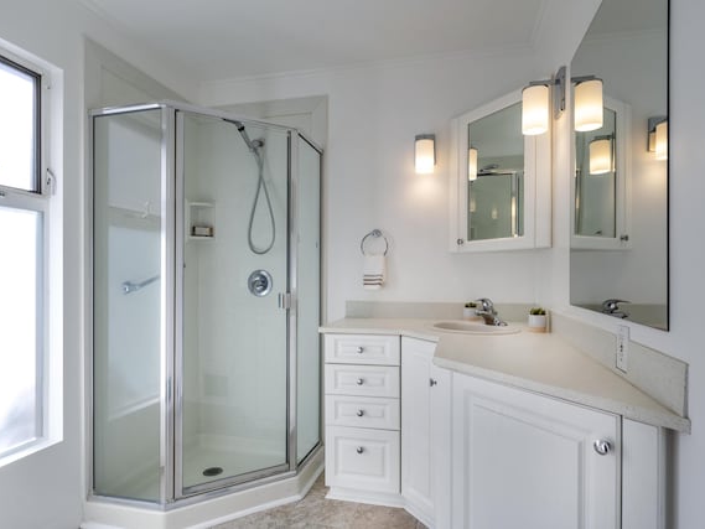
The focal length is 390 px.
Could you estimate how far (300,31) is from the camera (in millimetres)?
2180

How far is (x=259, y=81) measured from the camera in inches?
107

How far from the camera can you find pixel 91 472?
1953 millimetres

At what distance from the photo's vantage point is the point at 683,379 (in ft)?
2.64

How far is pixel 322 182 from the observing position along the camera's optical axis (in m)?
2.61

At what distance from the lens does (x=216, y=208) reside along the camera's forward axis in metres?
2.16

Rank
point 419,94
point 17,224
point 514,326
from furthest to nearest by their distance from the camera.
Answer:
point 419,94 → point 514,326 → point 17,224

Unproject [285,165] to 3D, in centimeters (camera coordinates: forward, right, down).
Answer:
(224, -38, -57)

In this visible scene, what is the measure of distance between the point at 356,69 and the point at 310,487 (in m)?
2.56

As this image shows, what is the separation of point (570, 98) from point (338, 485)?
215cm

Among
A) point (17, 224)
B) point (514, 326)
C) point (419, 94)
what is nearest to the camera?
point (17, 224)

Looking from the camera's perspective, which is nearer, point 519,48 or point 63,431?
point 63,431

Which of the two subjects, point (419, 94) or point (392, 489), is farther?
point (419, 94)

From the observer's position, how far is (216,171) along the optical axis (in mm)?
2145

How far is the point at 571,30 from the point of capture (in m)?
1.63

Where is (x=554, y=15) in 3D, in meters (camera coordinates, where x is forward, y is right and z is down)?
(1.87, 0.98, -1.21)

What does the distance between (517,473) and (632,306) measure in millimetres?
548

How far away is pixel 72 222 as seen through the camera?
1.87 m

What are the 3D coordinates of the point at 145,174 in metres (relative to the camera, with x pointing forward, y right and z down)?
(2.01, -1.04, -0.46)

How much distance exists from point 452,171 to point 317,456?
6.28 feet

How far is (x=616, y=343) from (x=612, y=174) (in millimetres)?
498

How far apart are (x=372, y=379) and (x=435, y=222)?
40.7 inches

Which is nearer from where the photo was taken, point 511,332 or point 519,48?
point 511,332
